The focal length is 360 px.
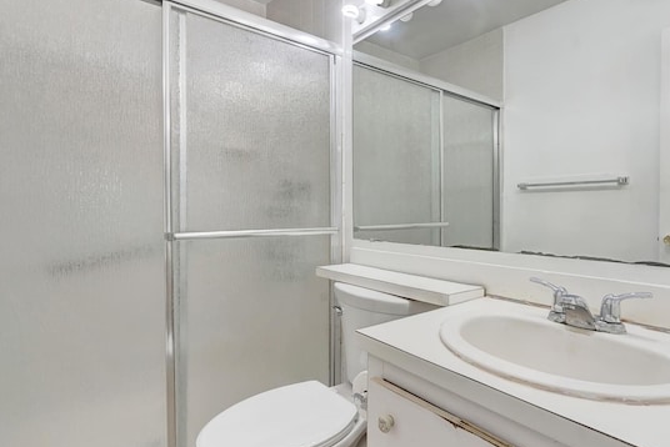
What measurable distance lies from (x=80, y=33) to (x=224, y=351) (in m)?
1.26

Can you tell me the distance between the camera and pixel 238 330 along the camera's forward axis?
1581 millimetres

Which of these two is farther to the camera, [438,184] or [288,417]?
[438,184]

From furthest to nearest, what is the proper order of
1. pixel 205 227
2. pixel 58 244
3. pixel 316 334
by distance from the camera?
pixel 316 334
pixel 205 227
pixel 58 244

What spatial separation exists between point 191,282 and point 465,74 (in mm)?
1312

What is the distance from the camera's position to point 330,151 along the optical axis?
1.84 metres

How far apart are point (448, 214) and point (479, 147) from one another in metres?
0.28

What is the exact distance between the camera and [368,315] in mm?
1258

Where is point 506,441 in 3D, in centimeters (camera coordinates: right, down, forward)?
(27, 34, 55)

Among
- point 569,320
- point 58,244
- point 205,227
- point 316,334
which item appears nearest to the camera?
point 569,320

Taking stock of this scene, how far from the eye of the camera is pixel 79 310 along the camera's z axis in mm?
1276

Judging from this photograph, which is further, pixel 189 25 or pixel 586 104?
pixel 189 25

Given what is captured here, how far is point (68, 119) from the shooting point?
124 cm

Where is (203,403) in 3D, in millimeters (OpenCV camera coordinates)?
(-524, 725, 1501)

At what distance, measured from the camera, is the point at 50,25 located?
1.21 meters

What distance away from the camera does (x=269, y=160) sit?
1636mm

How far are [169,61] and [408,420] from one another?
1431 mm

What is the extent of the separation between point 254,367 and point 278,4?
7.16 feet

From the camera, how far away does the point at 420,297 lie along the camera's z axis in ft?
3.65

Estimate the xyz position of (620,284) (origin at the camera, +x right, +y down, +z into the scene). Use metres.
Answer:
(0.71, 0.15, 0.85)

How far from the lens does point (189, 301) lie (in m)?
1.46

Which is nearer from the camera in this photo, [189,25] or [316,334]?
[189,25]

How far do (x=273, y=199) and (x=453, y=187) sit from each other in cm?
79
